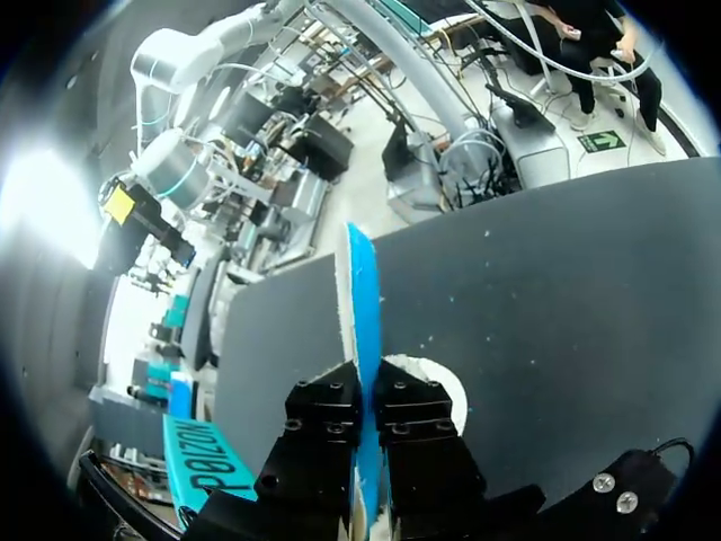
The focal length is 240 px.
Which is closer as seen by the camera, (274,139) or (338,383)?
(338,383)

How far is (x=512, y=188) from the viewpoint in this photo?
79.4 cm

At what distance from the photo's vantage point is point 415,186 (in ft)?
2.922

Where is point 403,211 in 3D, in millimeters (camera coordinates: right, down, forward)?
(166, -287, 1016)

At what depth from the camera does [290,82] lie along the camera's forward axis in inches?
118.45

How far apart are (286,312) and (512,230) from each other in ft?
1.081

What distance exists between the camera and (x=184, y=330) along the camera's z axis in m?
1.649

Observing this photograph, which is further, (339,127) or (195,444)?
(339,127)

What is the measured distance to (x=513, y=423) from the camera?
0.386 feet

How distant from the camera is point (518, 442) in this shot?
0.108 m

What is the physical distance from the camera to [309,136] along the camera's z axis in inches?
66.92

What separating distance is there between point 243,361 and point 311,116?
2.121m

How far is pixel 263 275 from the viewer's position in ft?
7.765

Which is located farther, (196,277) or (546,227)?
(196,277)

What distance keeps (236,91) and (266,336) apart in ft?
18.783

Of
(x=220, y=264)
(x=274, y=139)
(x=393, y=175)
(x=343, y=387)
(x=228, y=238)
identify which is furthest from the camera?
(x=228, y=238)

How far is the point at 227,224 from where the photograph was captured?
3355 millimetres

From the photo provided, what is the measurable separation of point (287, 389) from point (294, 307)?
12.5cm

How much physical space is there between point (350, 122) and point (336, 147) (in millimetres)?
913

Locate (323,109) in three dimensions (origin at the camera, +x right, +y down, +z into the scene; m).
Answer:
(-0.646, -2.549, 2.962)

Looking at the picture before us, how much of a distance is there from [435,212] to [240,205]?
11.520 ft

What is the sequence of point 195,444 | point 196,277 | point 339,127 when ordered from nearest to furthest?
point 195,444 → point 196,277 → point 339,127

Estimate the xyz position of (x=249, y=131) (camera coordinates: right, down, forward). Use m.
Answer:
(-1.031, -1.285, 1.638)
